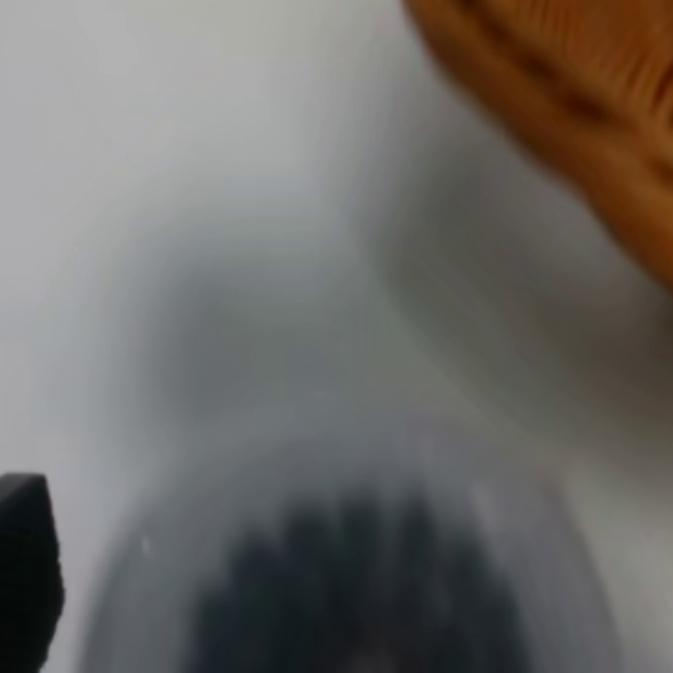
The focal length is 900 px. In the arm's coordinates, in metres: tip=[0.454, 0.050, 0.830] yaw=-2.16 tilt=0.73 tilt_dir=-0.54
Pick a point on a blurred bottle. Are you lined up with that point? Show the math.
Blurred bottle: at (352, 556)
Spot straight below the gripper: (428, 580)
Error right in the picture ≈ -0.018 m
Error up in the picture ≈ 0.005 m
Picture right, in the arm's axes = (cos(yaw), sin(yaw)) = (cos(-2.16), sin(-2.16)) = (-0.556, -0.831)
Picture up, in the arm's axes = (-sin(yaw), cos(yaw)) = (0.831, -0.556)
Move = error right × picture right + error up × picture up = -0.018 × (-0.556, -0.831) + 0.005 × (0.831, -0.556) = (0.014, 0.012) m
New position = tip + move = (0.454, 0.050) + (0.014, 0.012) = (0.468, 0.062) m
Length of the move = √(0.014² + 0.012²) = 0.018 m
Lined up (within 0.02 m)? 0.018 < 0.02, so yes
